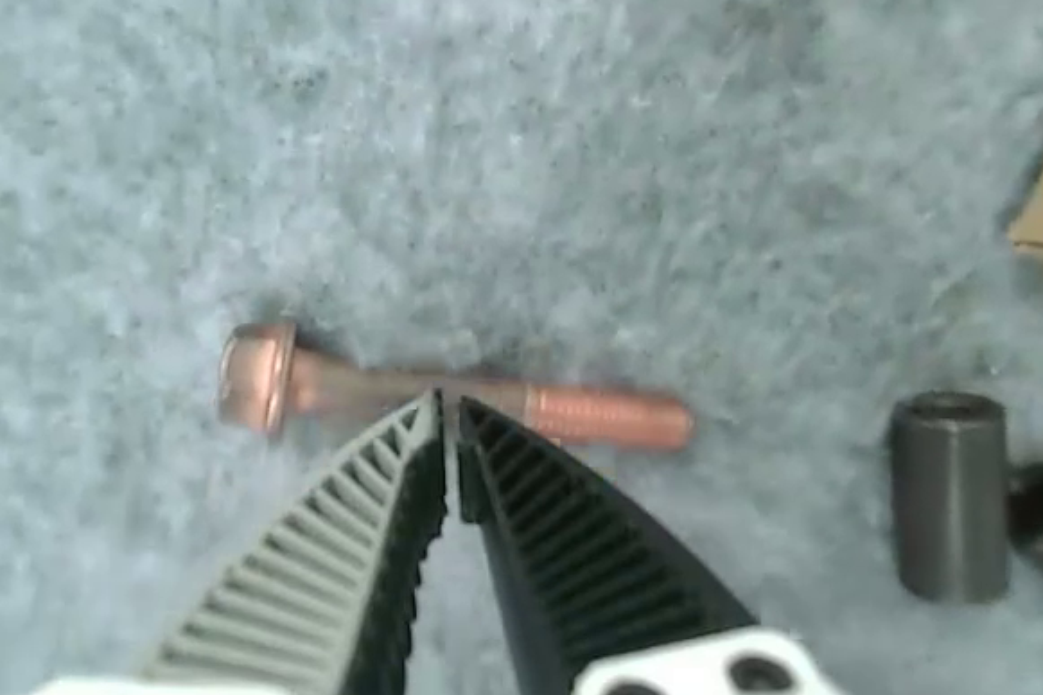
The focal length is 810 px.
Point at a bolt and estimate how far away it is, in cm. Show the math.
Position in the image: (578, 412)
Opposite edges: (220, 376), (665, 393)
Span in the image = √((665 - 220)² + (393 - 376)²) = 445 px
Physical span ≈ 7.2 cm
Depth = focal length · physical span / span in the image = 810 · 7.2 / 445 = 13.1 cm
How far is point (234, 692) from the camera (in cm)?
7.1
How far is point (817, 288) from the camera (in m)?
0.135
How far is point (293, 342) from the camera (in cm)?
12.7
